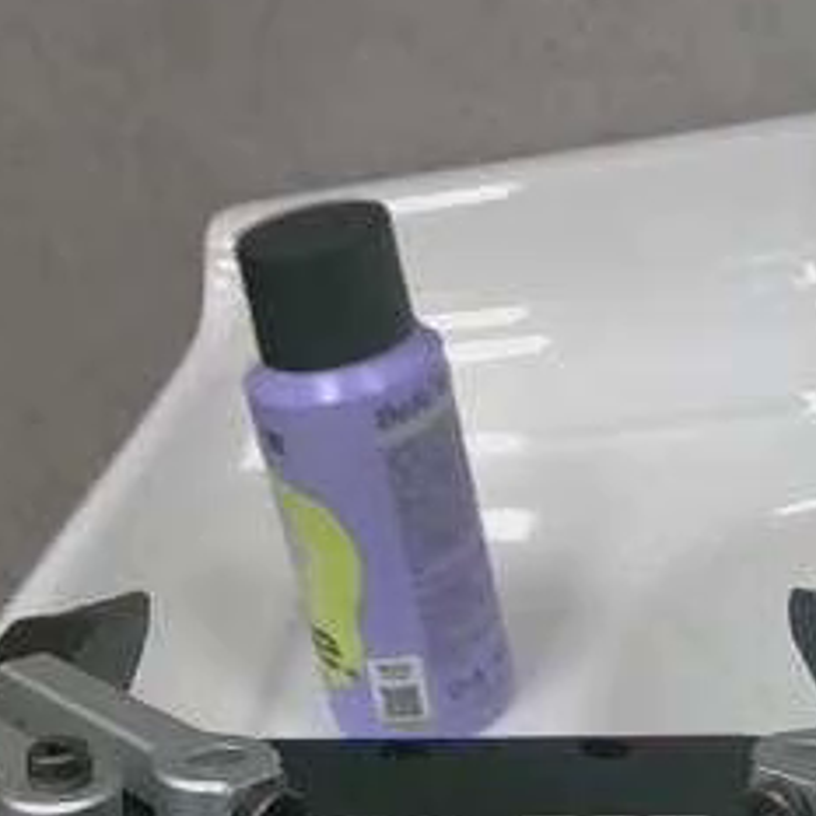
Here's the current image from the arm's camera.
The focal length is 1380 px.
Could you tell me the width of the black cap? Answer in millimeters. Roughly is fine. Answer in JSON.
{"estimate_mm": 31}
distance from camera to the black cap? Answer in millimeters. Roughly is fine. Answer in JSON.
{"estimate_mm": 268}
